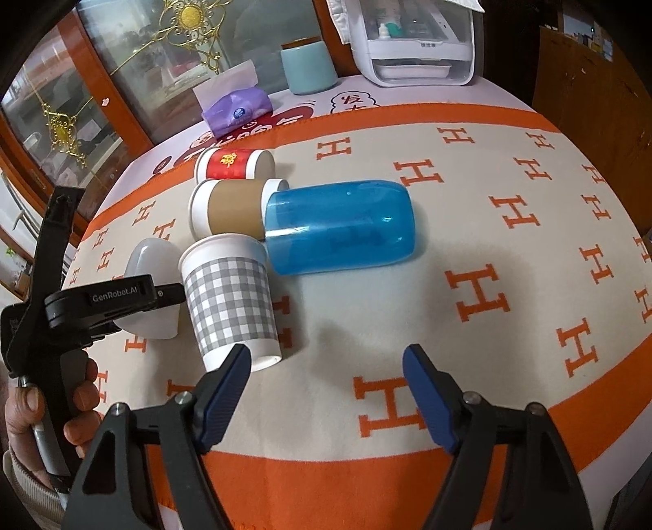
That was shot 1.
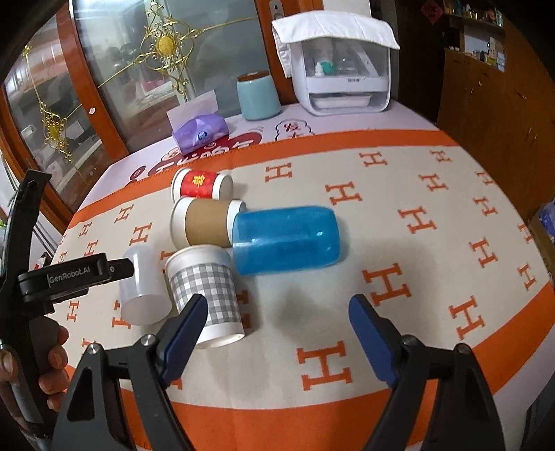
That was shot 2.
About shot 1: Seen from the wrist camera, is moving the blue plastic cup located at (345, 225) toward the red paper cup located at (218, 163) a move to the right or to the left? left
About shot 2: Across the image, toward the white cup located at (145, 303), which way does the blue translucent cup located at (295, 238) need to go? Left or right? left
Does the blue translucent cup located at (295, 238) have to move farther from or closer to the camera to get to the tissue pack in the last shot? farther
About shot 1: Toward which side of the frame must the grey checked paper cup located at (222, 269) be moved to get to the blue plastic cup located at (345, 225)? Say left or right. right
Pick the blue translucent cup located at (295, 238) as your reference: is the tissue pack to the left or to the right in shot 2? left
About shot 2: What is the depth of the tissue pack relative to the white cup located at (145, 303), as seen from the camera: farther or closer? farther
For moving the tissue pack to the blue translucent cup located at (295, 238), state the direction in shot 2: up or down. down
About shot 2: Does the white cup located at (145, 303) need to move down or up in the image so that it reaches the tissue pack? up
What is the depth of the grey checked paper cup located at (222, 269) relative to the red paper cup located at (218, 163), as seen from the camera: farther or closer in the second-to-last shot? closer
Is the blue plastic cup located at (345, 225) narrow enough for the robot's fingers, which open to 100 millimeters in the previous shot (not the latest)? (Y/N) Y
